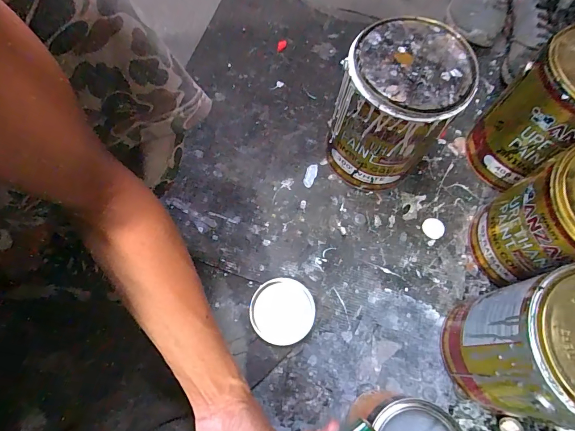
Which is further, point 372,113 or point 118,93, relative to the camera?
point 372,113

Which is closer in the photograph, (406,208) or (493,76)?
(406,208)

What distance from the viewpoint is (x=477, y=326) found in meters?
0.430

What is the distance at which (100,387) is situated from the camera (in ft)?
1.563

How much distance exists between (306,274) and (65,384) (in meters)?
0.365

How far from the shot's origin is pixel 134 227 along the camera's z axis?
0.305m

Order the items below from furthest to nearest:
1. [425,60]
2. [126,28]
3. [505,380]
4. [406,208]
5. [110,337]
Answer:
[406,208] → [110,337] → [425,60] → [505,380] → [126,28]

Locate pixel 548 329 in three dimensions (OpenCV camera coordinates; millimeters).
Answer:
(254, 111, 338)

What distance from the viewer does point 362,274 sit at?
563 mm

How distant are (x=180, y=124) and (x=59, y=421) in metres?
0.428

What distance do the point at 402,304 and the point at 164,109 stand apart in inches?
17.42

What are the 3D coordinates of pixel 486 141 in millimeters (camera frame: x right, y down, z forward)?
(333, -124, 580)

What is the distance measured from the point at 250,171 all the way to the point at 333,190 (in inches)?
5.92

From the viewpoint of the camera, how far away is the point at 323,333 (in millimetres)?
525

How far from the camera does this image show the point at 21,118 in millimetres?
227

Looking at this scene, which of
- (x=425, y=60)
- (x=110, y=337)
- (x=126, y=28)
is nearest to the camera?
(x=126, y=28)

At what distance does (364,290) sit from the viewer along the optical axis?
0.554m

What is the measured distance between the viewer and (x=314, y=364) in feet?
1.668

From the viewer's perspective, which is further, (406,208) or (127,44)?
(406,208)

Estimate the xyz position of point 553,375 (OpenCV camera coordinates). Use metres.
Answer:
(0.246, 0.148, 0.321)

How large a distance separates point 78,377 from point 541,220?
2.069ft

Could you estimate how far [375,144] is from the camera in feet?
1.577

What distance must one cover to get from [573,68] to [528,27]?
27.6 cm
